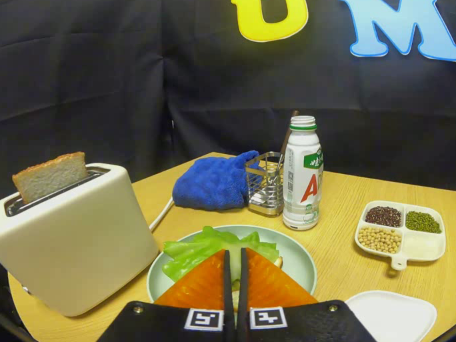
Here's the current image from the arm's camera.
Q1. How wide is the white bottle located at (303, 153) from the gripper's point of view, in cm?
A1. 5.9 cm

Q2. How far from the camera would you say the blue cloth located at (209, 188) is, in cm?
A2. 44.0 cm

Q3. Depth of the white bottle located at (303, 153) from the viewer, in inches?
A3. 11.8 in

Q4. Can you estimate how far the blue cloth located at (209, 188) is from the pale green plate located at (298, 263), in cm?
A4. 25.3 cm

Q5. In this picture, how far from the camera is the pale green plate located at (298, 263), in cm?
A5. 24.7 cm

